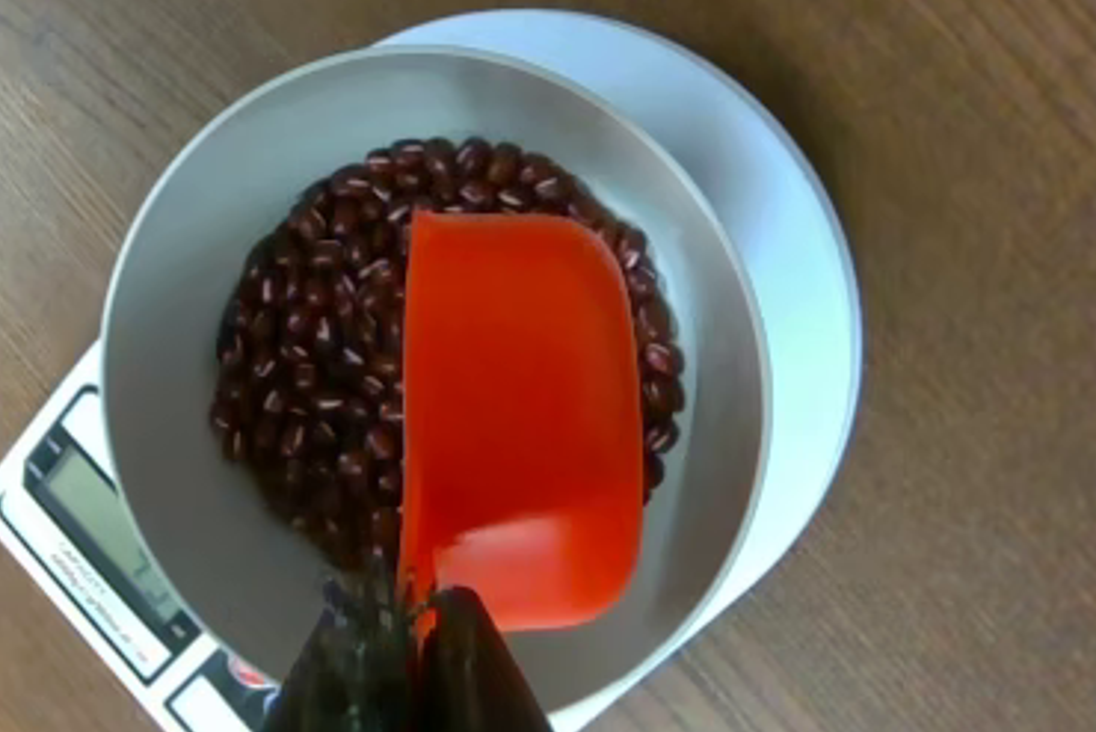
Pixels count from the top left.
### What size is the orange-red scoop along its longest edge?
Roughly 4.7cm

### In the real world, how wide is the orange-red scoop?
Roughly 2.6cm

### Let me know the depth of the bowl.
Roughly 18.3cm

